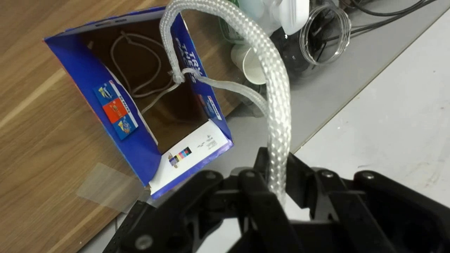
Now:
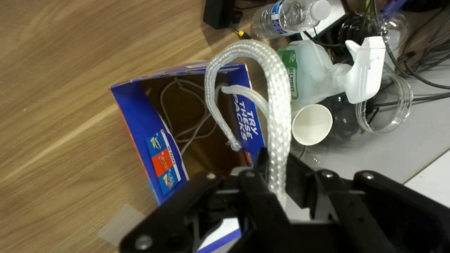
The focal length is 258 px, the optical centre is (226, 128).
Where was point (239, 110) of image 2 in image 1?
[184, 54]
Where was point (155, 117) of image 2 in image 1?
[101, 70]
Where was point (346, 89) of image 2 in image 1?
[281, 21]
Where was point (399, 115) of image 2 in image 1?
[341, 45]
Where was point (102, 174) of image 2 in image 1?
[67, 137]
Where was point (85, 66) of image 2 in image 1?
[24, 29]
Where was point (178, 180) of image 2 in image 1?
[135, 126]
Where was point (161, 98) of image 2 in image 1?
[112, 55]
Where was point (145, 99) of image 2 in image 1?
[87, 51]
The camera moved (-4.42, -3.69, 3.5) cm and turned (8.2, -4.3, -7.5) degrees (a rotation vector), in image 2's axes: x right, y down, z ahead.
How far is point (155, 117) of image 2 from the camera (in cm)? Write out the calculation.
Match in image 1: (101, 70)
Lens distortion: small
Without the rotation = (101, 70) rotated by (-8.2, 4.3, 7.5) degrees = (133, 95)
Shift in x = 133 − 155 = -22 px
Pixels from centre = 133 − 226 = -93 px
Depth = (focal length × move right − pixels from centre × move ahead) ÷ shift = (258 × (-4.42) − (-93) × 3.5) ÷ (-22) = (-1140.36 − (-325.5)) ÷ (-22) = -814.86 ÷ (-22) = 37.0 cm
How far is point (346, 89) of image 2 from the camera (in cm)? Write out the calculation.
Match in image 1: (281, 21)
Lens distortion: small
Without the rotation = (281, 21) rotated by (-8.2, 4.3, 7.5) degrees = (309, 69)
Shift in x = 309 − 346 = -37 px
Pixels from centre = 309 − 226 = 83 px
Depth = (focal length × move right − pixels from centre × move ahead) ÷ shift = (258 × (-4.42) − 83 × 3.5) ÷ (-37) = (-1140.36 − 290.5) ÷ (-37) = -1430.86 ÷ (-37) = 38.7 cm
